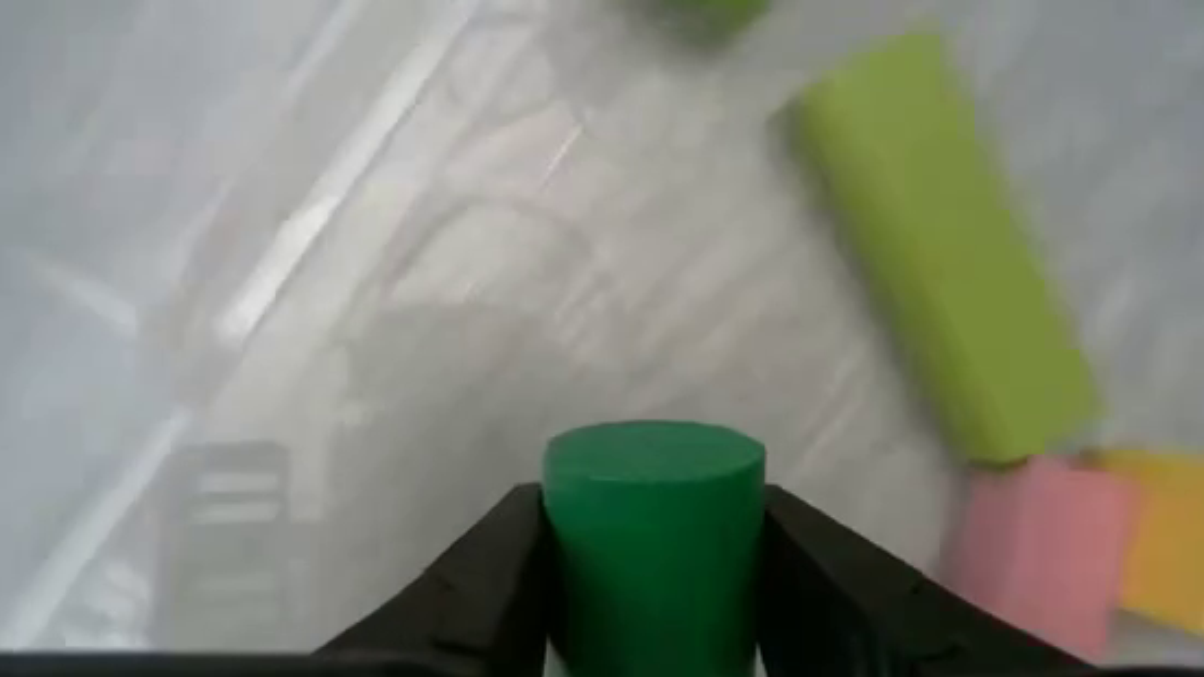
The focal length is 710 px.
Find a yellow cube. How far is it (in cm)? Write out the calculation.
Location: (1189, 571)
Edge pixels: (1174, 455), (1174, 625)
Size in the image = 625 - 455 = 170 px
Physical size ≈ 2.8 cm
Depth = focal length × physical size / size in the image = 710 × 2.8 / 170 = 11.7 cm
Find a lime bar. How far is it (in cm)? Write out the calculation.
Location: (907, 167)
Edge pixels: (855, 62), (1045, 443)
Size in the image = √((1045 - 855)² + (443 - 62)²) = 426 px
Physical size ≈ 7.5 cm
Depth = focal length × physical size / size in the image = 710 × 7.5 / 426 = 12.5 cm
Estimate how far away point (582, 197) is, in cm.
12.5
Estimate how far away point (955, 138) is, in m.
0.121
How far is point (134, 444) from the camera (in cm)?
11.3
